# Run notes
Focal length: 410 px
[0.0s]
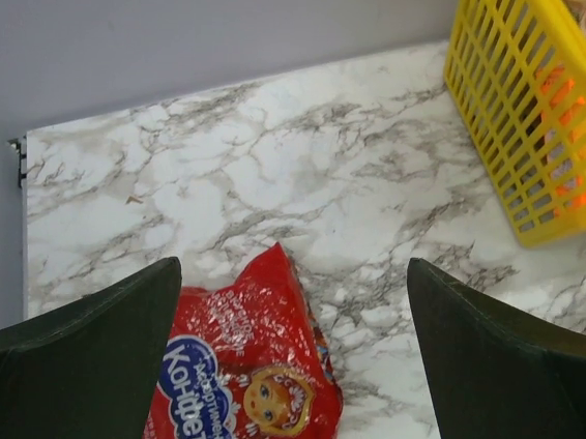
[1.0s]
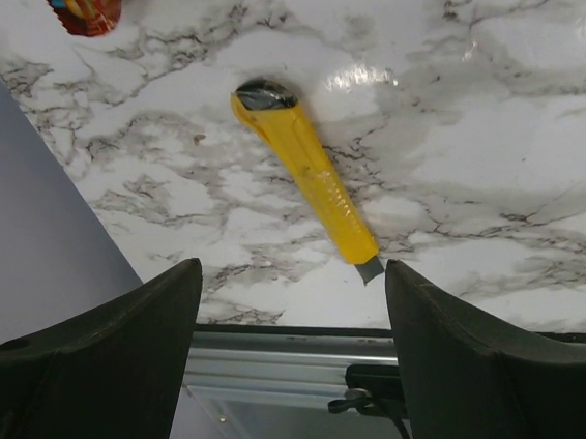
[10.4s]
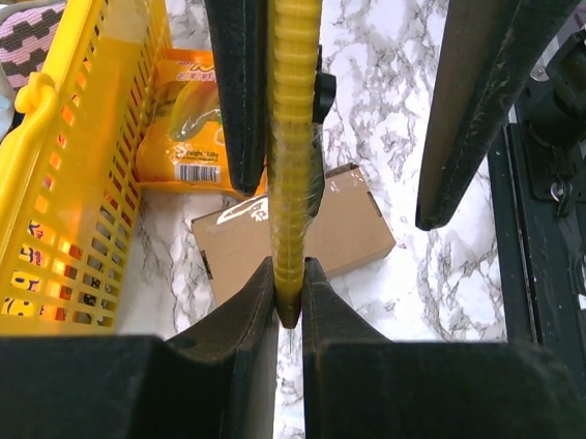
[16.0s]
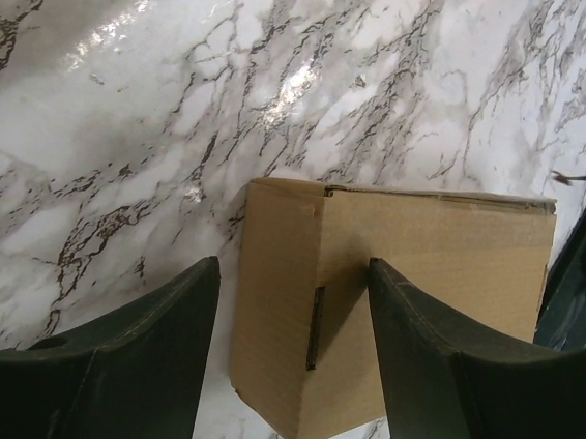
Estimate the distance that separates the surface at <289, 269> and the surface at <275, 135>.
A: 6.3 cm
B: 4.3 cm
A
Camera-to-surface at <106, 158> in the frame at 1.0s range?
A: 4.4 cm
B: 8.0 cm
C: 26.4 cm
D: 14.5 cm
C
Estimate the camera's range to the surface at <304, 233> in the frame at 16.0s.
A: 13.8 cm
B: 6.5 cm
A
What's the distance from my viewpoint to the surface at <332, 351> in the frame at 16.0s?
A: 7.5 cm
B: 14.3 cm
B
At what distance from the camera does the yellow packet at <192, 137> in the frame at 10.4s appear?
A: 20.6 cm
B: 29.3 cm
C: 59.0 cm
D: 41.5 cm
D
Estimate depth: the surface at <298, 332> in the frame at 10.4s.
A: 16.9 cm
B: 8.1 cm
B
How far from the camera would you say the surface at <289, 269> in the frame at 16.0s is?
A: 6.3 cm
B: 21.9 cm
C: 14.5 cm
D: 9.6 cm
C
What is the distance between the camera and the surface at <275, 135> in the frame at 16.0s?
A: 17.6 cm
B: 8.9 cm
A
